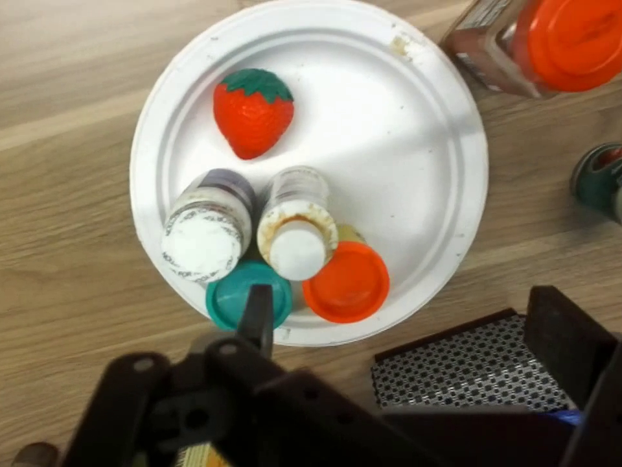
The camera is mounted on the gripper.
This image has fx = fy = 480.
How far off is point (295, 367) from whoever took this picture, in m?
0.365

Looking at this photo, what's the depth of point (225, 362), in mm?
110

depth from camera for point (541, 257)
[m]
0.333

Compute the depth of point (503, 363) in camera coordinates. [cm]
30.2

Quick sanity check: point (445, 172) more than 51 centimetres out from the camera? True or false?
False

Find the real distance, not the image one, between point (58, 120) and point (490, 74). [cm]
25.1

